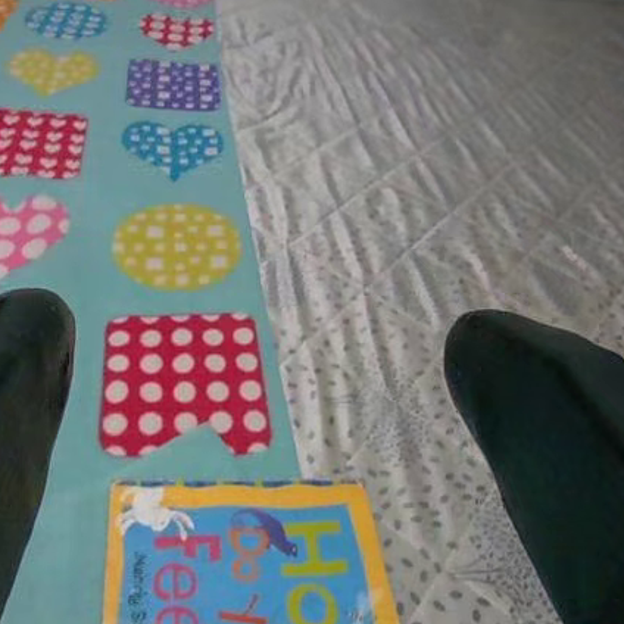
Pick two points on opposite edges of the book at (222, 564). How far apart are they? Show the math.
Actual size ≈ 18.0 cm
Edge pixels: (106, 564), (383, 564)
Size in pixels = 383 − 106 = 277 px
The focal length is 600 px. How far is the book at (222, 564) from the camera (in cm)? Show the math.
Depth = focal length × actual size ÷ size in pixels = 600 × 18.0 ÷ 277 = 39.0 cm
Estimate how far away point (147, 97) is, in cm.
80.8
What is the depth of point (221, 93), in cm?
84.7
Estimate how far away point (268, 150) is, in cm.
75.7
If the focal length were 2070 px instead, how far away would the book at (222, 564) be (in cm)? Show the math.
Depth = focal length × actual size ÷ size in pixels = 2070 × 18.0 ÷ 277 = 134.5 cm
